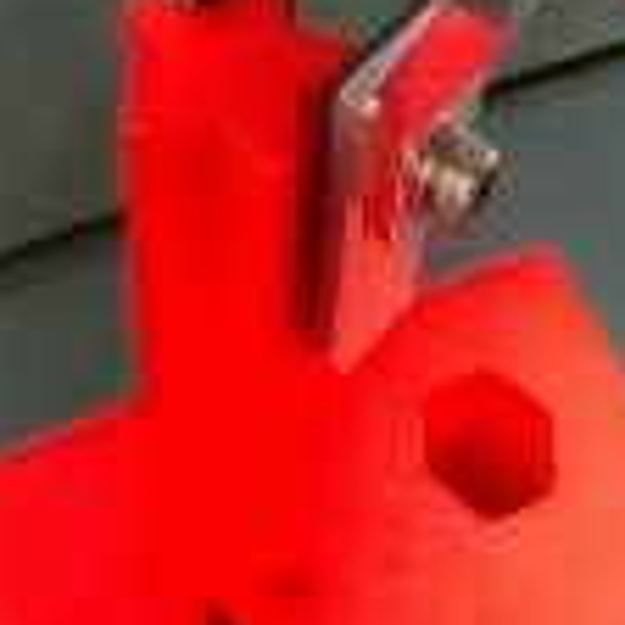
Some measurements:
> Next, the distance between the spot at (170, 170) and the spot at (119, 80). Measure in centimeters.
Somewhere around 20.3 cm.
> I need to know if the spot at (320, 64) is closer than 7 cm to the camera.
No
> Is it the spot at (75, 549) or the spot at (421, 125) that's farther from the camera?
It's the spot at (75, 549).
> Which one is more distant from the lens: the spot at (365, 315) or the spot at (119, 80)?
The spot at (119, 80) is the more distant one.
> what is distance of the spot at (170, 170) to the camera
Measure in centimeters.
Approximately 12.1 cm.
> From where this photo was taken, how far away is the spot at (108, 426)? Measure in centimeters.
About 21.8 cm from the camera.
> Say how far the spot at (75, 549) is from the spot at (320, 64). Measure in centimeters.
Looks like 11.6 cm.
